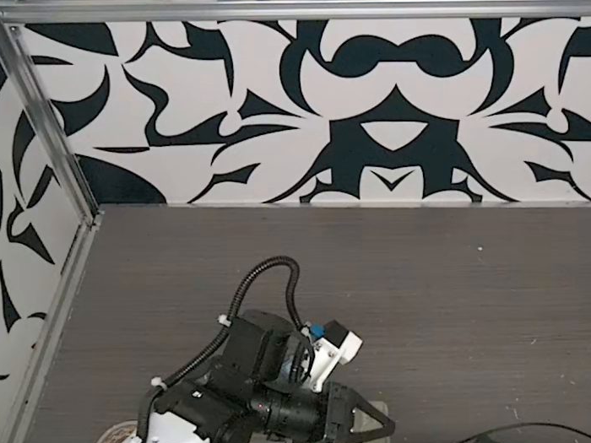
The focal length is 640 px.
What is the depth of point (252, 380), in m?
0.638
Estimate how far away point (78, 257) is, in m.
1.219
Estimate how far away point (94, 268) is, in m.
1.191
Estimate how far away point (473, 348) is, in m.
1.032
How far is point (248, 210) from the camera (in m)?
1.256
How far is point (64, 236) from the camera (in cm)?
123.7
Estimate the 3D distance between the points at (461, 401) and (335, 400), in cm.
33.0
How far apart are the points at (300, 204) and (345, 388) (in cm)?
63.2
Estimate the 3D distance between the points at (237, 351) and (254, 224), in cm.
61.2
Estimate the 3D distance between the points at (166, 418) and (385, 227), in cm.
72.6
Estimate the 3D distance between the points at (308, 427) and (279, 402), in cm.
4.3
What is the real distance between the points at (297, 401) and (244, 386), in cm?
7.4
